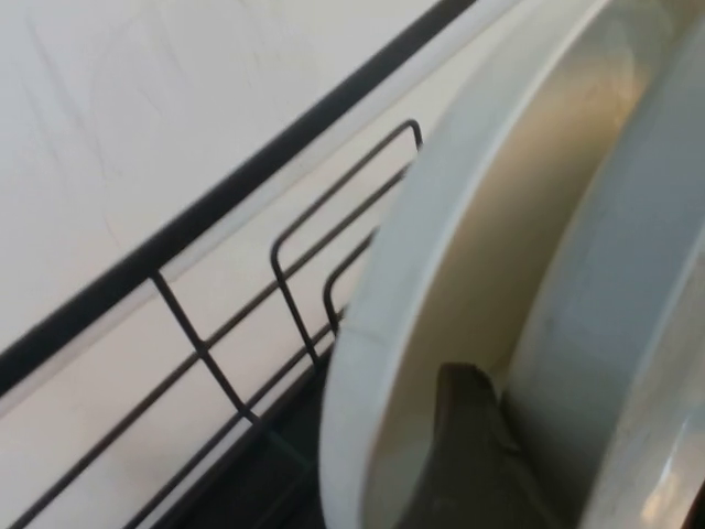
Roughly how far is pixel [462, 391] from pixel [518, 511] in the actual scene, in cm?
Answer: 3.1
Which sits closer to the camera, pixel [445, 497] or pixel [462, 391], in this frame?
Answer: pixel [445, 497]
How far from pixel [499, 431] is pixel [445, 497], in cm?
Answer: 1.8
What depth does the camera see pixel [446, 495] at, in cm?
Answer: 7.5
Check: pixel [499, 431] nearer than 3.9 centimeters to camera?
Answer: Nope.
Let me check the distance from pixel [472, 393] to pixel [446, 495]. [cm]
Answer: 2.7
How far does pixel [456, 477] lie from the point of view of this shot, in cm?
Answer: 7.9
